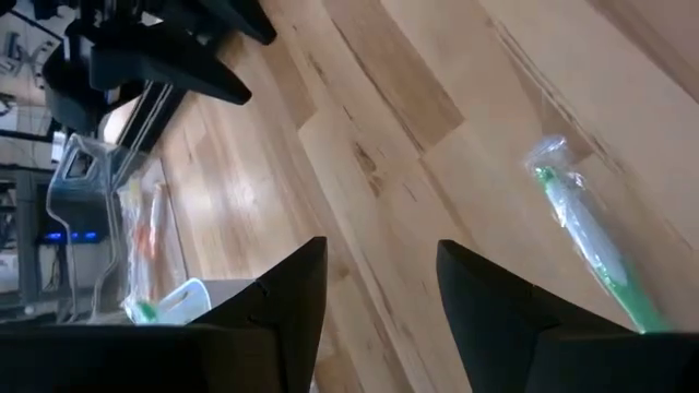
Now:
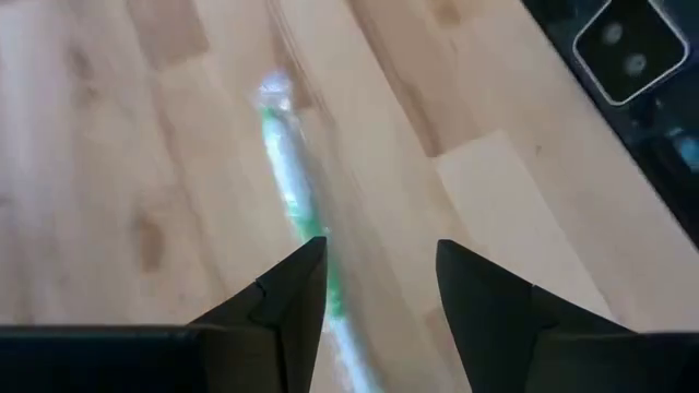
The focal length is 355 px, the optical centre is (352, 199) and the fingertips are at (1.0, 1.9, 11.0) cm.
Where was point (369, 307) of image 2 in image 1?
out of view
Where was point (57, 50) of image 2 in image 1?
[345, 151]
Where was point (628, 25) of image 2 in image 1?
out of view
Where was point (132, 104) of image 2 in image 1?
[411, 185]
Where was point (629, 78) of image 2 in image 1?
out of view
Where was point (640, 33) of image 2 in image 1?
out of view
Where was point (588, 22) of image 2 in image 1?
out of view
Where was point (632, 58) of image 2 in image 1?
out of view
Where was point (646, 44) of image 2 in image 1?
out of view
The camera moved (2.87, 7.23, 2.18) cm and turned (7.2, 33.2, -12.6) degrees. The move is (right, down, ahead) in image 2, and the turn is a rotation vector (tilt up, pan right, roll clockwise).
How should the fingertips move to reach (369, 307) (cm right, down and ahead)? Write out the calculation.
Same point in image 1: out of view, so can't triangulate
Depth by eye ≈ 17.2 cm
Right of the camera = (x − centre x) × depth ÷ focal length = (369 − 352) × 17.2 ÷ 355 = 0.8 cm
Down from the camera = (y − centre y) × depth ÷ focal length = (307 − 199) × 17.2 ÷ 355 = 5.2 cm
Offset = (right, down, depth) − fingertips = (0.8, 5.2, 17.2) − (1.0, 1.9, 11.0) = (-0.2, 3.3, 6.2) cm
If I closed now, would that point be between the fingertips? no
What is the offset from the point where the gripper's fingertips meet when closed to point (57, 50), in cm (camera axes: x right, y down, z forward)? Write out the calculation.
Same point in image 1: (345, 151)
Lens distortion: small
Corrected for the turn = (345, 151) rotated by (-7.2, -33.2, 12.6) degrees = (121, 165)
Parallax in y = 165 − 50 = 115 px
Pixels from centre = 165 − 199 = -34 px
Depth = (focal length × move down − pixels from centre × move ahead) ÷ parallax = (355 × 7.23 − (-34) × 2.18) ÷ 115 = (2566.65 − (-74.12)) ÷ 115 = 2640.77 ÷ 115 = 23.0 cm
Right of the camera ≈ -19.4 cm
Down from the camera ≈ -9.8 cm
Offset = (right, down, depth) − fingertips = (-19.4, -9.8, 23.0) − (1.0, 1.9, 11.0) = (-20.4, -11.7, 12.0) cm
If I closed now, would that point be between the fingertips? no
